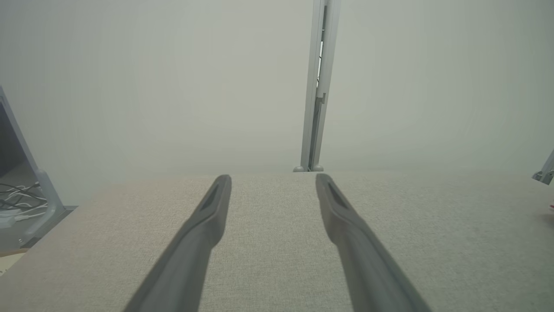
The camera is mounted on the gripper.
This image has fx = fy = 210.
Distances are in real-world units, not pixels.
How far is the spot at pixel x=247, y=32 to the spot at pixel x=379, y=163?
Answer:
25.1 inches
How far is the spot at pixel x=464, y=59 to the spot at pixel x=175, y=223?
Answer:
36.3 inches
How far is the spot at pixel x=207, y=166 to the spot at pixel x=85, y=107?
Answer:
16.9 inches
checking depth order, the spot at pixel x=247, y=32 or the spot at pixel x=280, y=251 nearer the camera?
Answer:
the spot at pixel x=280, y=251
hey which is further back, the spot at pixel x=207, y=166 or the spot at pixel x=175, y=223
Answer:
the spot at pixel x=207, y=166
Work out how far the spot at pixel x=379, y=163 is from the camera's viewpoint.
Answer:
31.9 inches
At what distance from the camera does the spot at pixel x=464, y=59 appear?
Answer:
25.6 inches
What's the depth of the spot at pixel x=85, y=107 in this frame?
Answer:
26.2 inches
